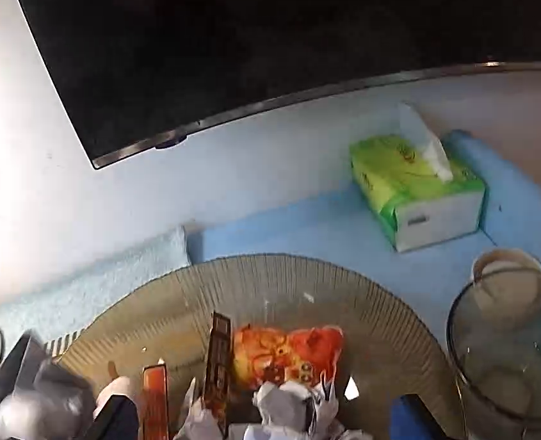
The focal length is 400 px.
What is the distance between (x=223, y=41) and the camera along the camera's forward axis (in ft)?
0.838

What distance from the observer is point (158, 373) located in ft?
0.620

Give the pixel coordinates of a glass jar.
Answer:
(525,360)

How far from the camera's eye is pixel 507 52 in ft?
0.945

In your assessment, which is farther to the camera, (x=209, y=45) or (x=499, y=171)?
(x=499, y=171)

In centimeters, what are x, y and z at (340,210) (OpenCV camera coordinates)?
(7.8, -1.2, 43.8)

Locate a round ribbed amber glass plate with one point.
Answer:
[384, 303]

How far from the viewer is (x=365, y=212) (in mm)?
426

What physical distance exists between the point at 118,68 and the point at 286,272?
19.2 cm

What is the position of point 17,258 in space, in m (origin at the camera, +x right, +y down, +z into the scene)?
(-0.316, 0.035, 0.421)

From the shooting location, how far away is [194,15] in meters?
0.241

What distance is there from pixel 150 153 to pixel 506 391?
390 millimetres

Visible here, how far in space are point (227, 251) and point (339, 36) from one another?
249 millimetres

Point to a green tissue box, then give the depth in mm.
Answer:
[417, 192], 342 mm

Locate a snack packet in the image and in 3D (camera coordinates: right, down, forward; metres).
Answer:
(289, 352), at (0.013, 0.092, 0.263)

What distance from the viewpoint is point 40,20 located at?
8.50 inches

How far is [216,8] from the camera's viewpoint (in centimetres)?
24.1

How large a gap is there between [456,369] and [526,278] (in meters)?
0.085

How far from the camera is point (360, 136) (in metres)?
0.437

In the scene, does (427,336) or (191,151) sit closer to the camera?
(427,336)

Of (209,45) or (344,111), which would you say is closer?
(209,45)
